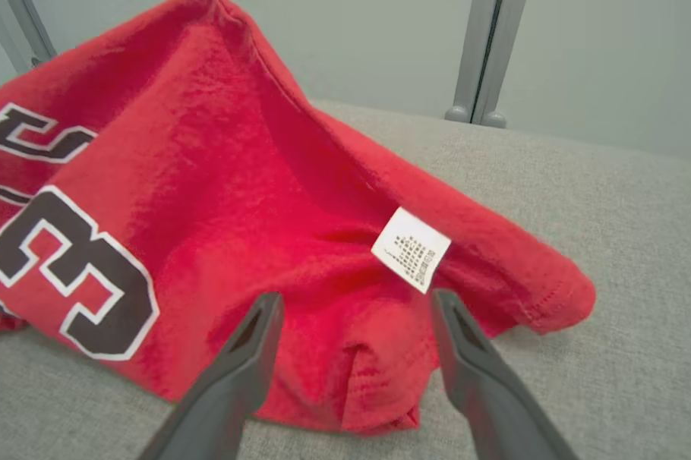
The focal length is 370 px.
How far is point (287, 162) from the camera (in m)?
0.18
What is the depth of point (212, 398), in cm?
7.2
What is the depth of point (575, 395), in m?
0.16
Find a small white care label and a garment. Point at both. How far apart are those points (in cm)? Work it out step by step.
Small white care label: at (411, 245), depth ~ 15.1 cm
Garment: at (141, 190), depth ~ 16.1 cm
Offset across the image ~ 11.8 cm
Depth offset = 16.1 - 15.1 = 1.0 cm
Straight-line distance = sqrt(offset across the image**2 + depth offset**2) = sqrt(11.8**2 + 1.0**2) = 11.8 cm
